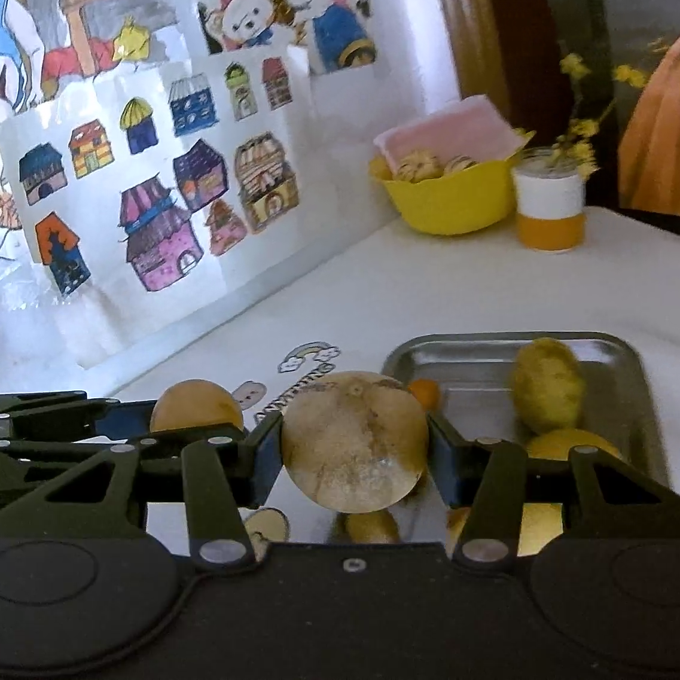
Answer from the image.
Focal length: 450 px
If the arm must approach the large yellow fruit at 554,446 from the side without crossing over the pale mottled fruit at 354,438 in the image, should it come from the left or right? right
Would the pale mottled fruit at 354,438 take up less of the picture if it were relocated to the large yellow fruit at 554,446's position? yes
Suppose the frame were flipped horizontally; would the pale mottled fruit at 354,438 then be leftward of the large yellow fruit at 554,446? no
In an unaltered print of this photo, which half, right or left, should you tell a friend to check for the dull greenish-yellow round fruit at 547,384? right
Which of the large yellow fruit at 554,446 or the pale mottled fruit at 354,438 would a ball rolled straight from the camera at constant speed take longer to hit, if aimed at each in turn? the large yellow fruit
